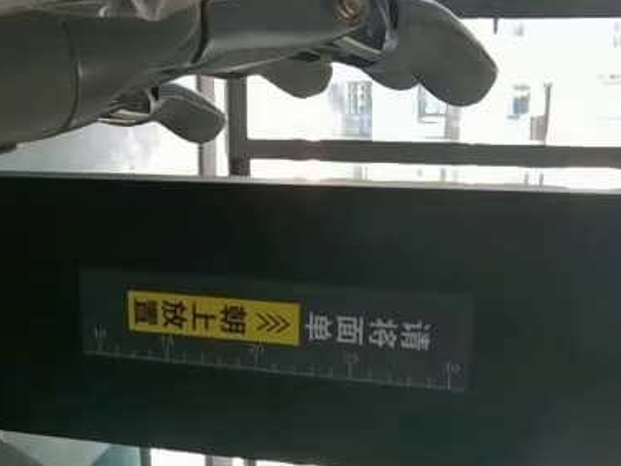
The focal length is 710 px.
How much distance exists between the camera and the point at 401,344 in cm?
34.3

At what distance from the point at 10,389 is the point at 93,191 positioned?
4.97 inches

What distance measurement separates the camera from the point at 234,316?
1.181ft

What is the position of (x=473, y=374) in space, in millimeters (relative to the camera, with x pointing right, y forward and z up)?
(78, 338, -68)

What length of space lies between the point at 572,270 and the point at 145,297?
0.691ft

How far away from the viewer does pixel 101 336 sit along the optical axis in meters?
0.378

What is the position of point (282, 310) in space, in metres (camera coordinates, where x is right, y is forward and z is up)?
(-0.014, 0.354, -0.039)

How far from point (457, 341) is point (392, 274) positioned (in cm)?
4.4

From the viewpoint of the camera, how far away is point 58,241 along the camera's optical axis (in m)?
0.375

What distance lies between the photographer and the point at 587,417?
0.329 m

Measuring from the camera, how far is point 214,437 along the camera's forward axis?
0.373 metres

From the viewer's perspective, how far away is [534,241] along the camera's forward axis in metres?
0.322

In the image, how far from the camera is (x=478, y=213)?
326mm

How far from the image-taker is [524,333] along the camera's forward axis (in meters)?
0.329

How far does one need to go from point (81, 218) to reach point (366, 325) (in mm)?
158

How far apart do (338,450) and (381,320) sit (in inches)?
2.90

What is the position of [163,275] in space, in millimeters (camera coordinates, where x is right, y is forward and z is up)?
(-75, 365, -22)

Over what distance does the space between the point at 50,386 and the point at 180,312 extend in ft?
0.301
